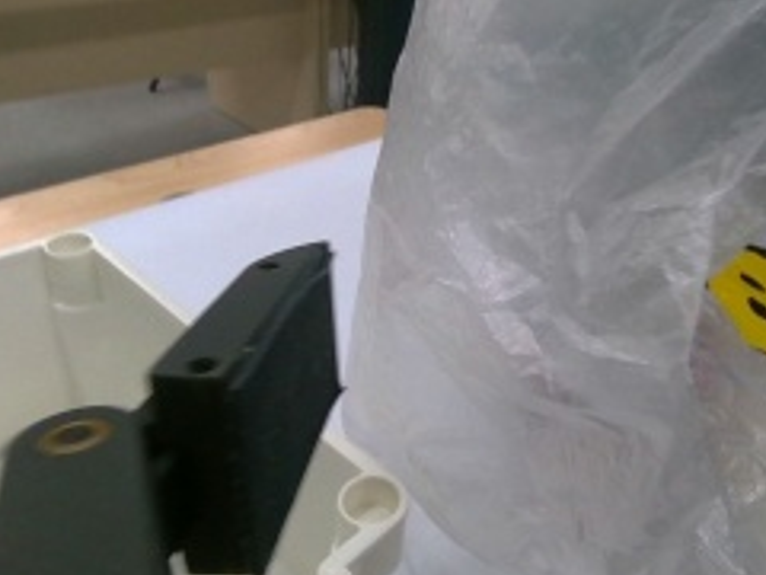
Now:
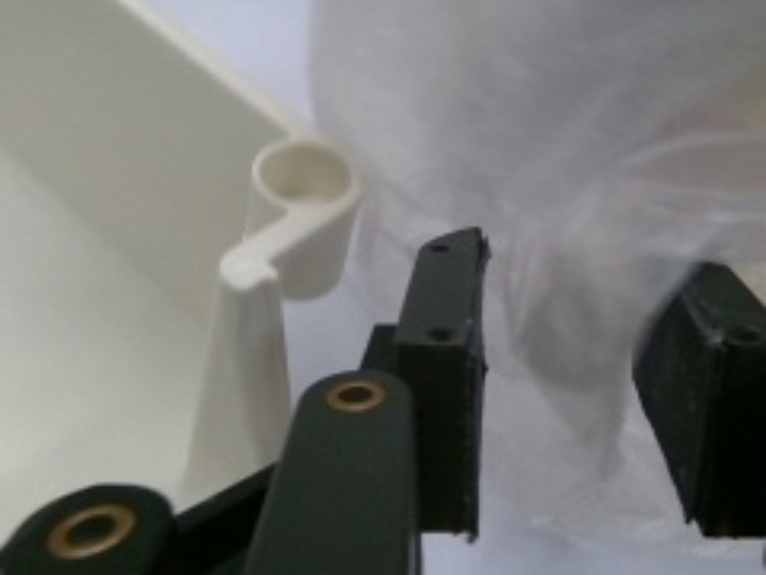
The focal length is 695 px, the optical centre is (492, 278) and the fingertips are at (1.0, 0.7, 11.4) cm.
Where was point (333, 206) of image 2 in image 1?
[390, 519]
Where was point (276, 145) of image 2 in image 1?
[353, 480]
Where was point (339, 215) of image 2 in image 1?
[394, 525]
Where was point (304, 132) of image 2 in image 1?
[372, 468]
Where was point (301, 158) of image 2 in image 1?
[370, 487]
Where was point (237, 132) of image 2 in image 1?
[331, 468]
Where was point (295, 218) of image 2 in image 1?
[365, 532]
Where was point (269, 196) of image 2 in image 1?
[349, 519]
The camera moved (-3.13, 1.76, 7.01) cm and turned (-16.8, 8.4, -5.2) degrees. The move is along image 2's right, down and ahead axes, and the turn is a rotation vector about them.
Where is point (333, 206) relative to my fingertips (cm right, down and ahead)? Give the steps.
In image 1: (390, 519)
Lens distortion: small
With the camera's turn undone = (390, 519) rotated by (16.8, -8.4, 5.2) degrees = (279, 296)
Parallax in y = 296 - 206 = 90 px
Pixels from centre = 296 - 278 = 18 px
Depth = (focal length · move down - pixels from centre · move ahead) / parallax = (695 · 1.76 - 18 · 7.01) / 90 = (1223.2 - 126.18) / 90 = 1097.02 / 90 = 12.2 cm
Right of the camera = (x - centre x) · depth / focal length = (333 - 492) · 12.2 / 695 = -2.8 cm
Down from the camera = (y - centre y) · depth / focal length = (206 - 278) · 12.2 / 695 = -1.3 cm
Offset = (right, down, depth) - fingertips = (-2.8, -1.3, 12.2) - (1.0, 0.7, 11.4) = (-3.8, -2.0, 0.8) cm
Is that point where the fingertips would close? maybe
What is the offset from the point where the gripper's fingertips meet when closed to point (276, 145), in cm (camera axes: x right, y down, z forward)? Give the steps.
In image 1: (353, 480)
Lens distortion: small
With the camera's turn undone = (353, 480) rotated by (16.8, -8.4, 5.2) degrees = (241, 257)
Parallax in y = 257 - 145 = 112 px
Pixels from centre = 257 - 278 = -21 px
Depth = (focal length · move down - pixels from centre · move ahead) / parallax = (695 · 1.76 - (-21) · 7.01) / 112 = (1223.2 - (-147.21)) / 112 = 1370.41 / 112 = 12.2 cm
Right of the camera = (x - centre x) · depth / focal length = (276 - 492) · 12.2 / 695 = -3.8 cm
Down from the camera = (y - centre y) · depth / focal length = (145 - 278) · 12.2 / 695 = -2.3 cm
Offset = (right, down, depth) - fingertips = (-3.8, -2.3, 12.2) - (1.0, 0.7, 11.4) = (-4.8, -3.0, 0.8) cm
Is that point where the fingertips would close? no
